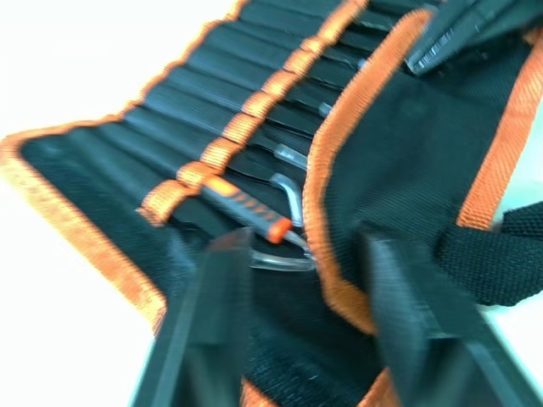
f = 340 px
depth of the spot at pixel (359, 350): 8.1 centimetres
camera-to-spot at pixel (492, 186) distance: 11.4 centimetres
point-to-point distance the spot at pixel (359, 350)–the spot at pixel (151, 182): 8.8 centimetres
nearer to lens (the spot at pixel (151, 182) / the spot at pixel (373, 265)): The spot at pixel (373, 265)
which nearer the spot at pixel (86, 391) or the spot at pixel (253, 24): The spot at pixel (86, 391)
